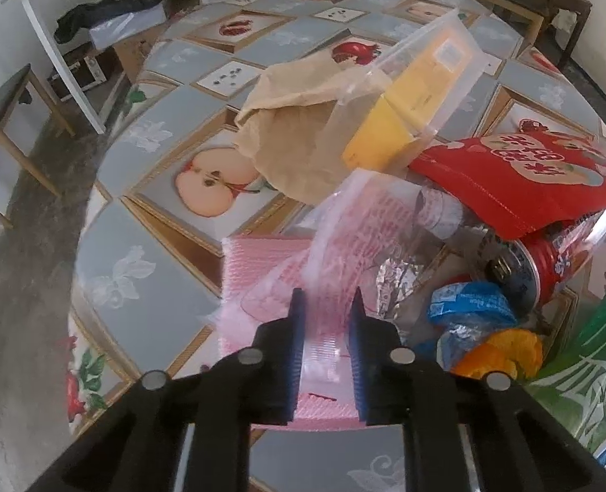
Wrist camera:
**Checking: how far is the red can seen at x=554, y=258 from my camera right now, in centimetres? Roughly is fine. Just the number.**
12

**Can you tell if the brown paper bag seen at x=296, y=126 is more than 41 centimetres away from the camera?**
No.

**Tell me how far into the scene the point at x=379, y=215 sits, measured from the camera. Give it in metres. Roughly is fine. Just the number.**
0.14

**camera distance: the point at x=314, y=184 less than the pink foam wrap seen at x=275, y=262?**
No.

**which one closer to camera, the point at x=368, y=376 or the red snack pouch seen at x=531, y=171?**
point at x=368, y=376

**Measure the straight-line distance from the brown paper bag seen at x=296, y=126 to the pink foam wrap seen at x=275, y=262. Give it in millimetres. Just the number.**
109

